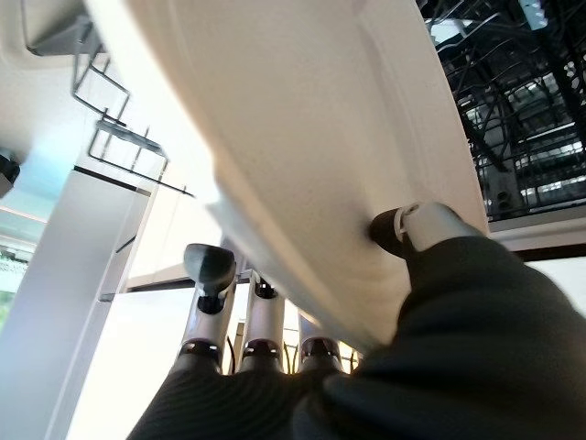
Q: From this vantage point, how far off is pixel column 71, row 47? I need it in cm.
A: About 36.1 centimetres
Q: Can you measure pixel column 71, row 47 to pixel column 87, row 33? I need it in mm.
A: About 31 millimetres
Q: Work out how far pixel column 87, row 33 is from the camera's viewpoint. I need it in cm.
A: About 35.2 centimetres
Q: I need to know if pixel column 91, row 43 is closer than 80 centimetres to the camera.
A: Yes
